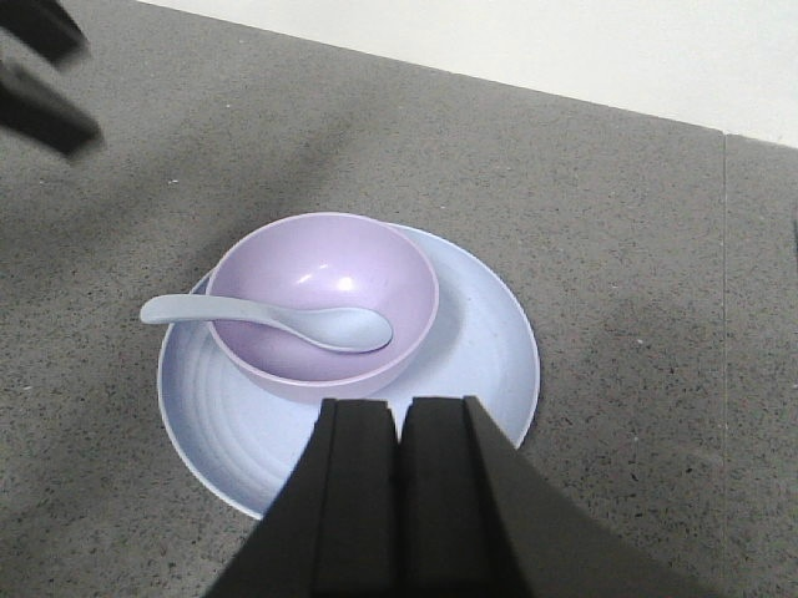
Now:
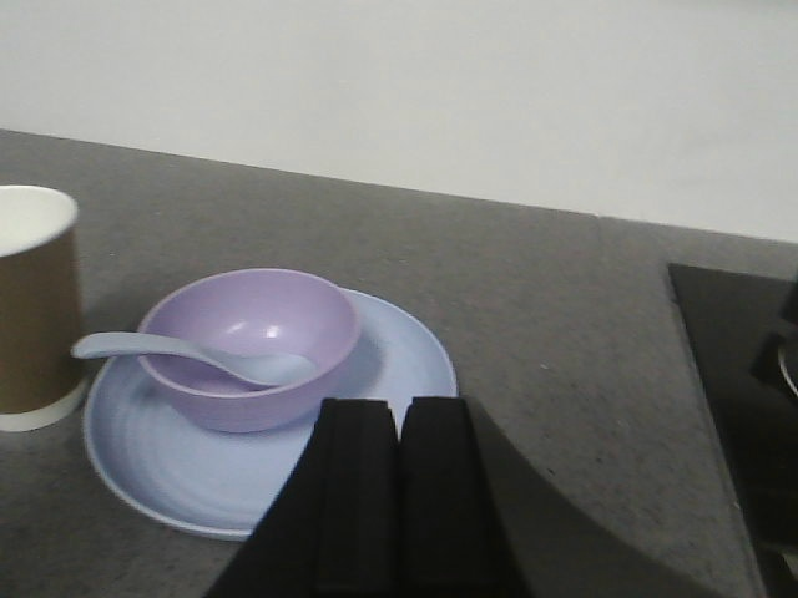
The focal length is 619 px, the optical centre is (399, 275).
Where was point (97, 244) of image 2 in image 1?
[168, 144]
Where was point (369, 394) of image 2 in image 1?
[443, 361]
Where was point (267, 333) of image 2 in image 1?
[339, 284]
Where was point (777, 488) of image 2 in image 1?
out of view
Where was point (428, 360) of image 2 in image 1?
[510, 328]
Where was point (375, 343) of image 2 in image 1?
[454, 298]
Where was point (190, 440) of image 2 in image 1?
[260, 399]
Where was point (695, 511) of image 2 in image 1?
[784, 532]
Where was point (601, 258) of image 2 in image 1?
[720, 194]
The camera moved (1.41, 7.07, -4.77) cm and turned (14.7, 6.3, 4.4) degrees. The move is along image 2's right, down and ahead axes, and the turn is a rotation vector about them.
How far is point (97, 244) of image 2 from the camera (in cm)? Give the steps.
Same point in image 1: (168, 144)
Lens distortion: small
With the camera's turn undone = (168, 144) rotated by (-14.7, -6.3, -4.4) degrees = (88, 324)
Parallax in y = 324 - 244 = 80 px
Pixels from centre = 324 - 275 = 49 px
Depth = (focal length × move down - pixels from centre × move ahead) / parallax = (619 × 7.07 - 49 × (-4.77)) / 80 = (4376.33 - (-233.73)) / 80 = 4610.06 / 80 = 57.6 cm
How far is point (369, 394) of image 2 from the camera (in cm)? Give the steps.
Same point in image 1: (443, 361)
Lens distortion: small
With the camera's turn undone = (443, 361) rotated by (-14.7, -6.3, -4.4) degrees = (389, 531)
Parallax in y = 531 - 394 = 137 px
Pixels from centre = 531 - 275 = 256 px
Depth = (focal length × move down - pixels from centre × move ahead) / parallax = (619 × 7.07 - 256 × (-4.77)) / 137 = (4376.33 - (-1221.12)) / 137 = 5597.45 / 137 = 40.9 cm
